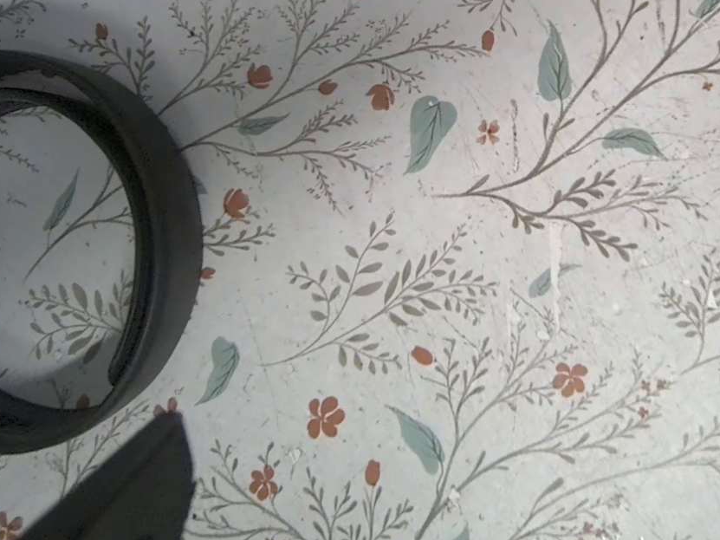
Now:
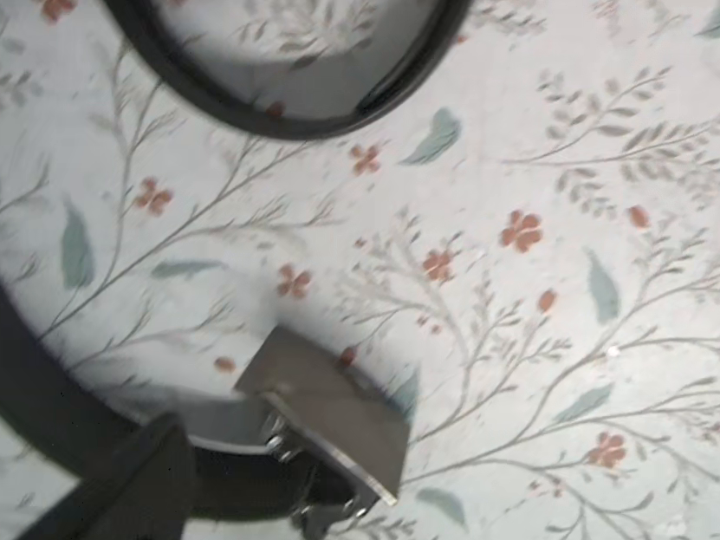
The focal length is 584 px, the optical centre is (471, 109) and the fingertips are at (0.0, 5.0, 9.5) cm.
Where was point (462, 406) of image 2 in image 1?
out of view
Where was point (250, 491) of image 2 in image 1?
out of view
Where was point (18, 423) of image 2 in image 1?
out of view
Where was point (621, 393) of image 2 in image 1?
[479, 534]
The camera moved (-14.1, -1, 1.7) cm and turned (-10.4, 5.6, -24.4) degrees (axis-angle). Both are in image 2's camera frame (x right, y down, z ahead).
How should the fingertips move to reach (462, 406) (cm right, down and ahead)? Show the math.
In image 1: out of view, so can't triangulate
Depth ~ 24.0 cm
Right of the camera ~ -0.4 cm
Down from the camera ~ 11.5 cm
Offset = (right, down, depth) - fingertips = (-0.4, 11.5, 24.0) - (0.0, 5.0, 9.5) = (-0.4, 6.5, 14.5) cm
Is that point where the fingertips would close? no
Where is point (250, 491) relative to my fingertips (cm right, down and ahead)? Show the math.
In image 1: out of view, so can't triangulate
Depth ~ 21.2 cm
Right of the camera ~ -8.0 cm
Down from the camera ~ 13.0 cm
Offset = (right, down, depth) - fingertips = (-8.0, 13.0, 21.2) - (0.0, 5.0, 9.5) = (-8.0, 8.0, 11.7) cm
Is that point where the fingertips would close? no
